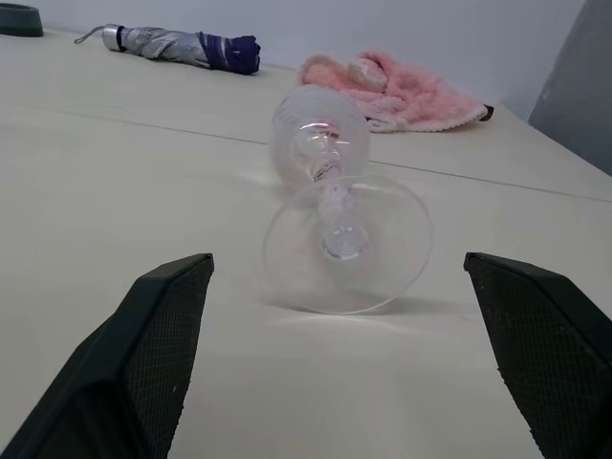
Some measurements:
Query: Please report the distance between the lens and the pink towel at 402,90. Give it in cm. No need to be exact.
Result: It's about 47 cm away.
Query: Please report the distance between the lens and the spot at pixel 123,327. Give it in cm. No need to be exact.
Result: It's about 6 cm away.
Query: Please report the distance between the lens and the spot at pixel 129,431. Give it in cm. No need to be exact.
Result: It's about 6 cm away.
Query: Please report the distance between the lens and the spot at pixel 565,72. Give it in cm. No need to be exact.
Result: It's about 63 cm away.
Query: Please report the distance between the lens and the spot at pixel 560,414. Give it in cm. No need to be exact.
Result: It's about 7 cm away.
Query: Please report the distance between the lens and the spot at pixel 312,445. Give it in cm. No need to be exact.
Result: It's about 12 cm away.
